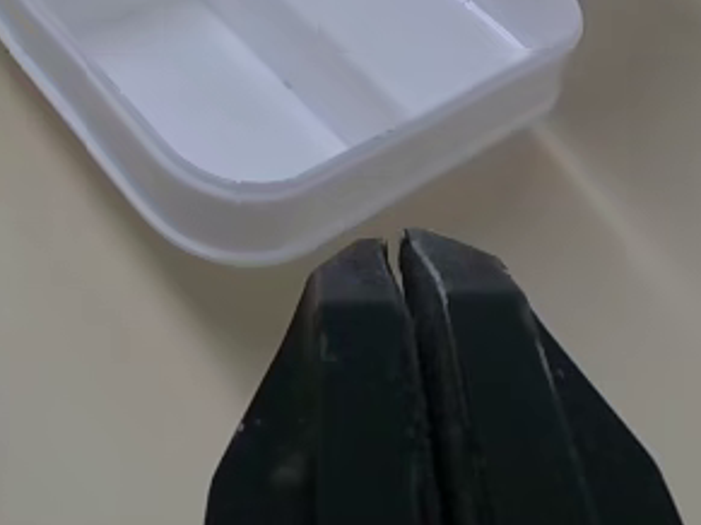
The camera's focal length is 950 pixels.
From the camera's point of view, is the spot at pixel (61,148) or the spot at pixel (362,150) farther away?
the spot at pixel (61,148)
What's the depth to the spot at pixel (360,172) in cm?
~16.4cm
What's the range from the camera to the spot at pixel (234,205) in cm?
~15.5cm
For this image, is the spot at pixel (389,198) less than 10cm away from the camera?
nope
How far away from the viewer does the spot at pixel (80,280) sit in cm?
~18.1cm
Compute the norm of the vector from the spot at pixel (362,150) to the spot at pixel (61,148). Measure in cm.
~7.2cm
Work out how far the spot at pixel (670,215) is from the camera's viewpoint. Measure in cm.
~21.4cm
